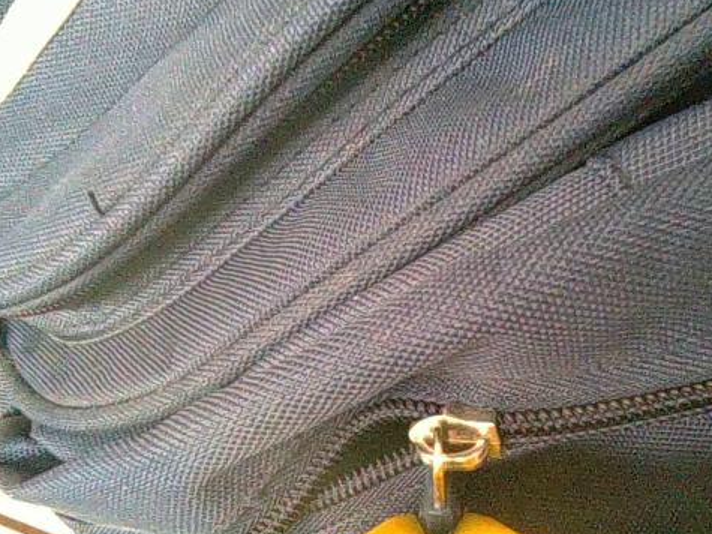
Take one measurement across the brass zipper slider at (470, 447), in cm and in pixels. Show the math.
Physical span ~ 1.3 cm
Edge pixels: (426, 463), (500, 437)
Span in the image = sqrt((500 - 426)**2 + (463 - 437)**2) = 78 px
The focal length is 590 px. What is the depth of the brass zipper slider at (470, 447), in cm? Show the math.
Distance = focal length * physical span / span in the image = 590 * 1.3 / 78 = 9.8 cm
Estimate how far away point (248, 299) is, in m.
0.101
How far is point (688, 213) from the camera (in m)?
0.079
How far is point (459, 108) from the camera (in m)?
0.091
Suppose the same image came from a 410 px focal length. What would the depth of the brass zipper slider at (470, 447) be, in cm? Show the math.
Distance = focal length * physical span / span in the image = 410 * 1.3 / 78 = 6.8 cm
